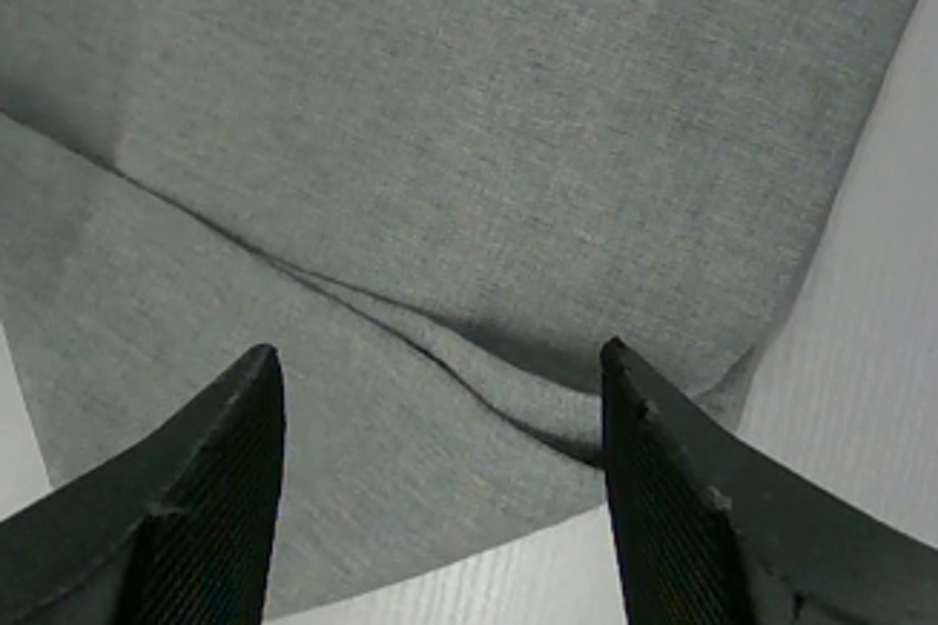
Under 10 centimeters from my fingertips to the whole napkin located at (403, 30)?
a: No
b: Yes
a
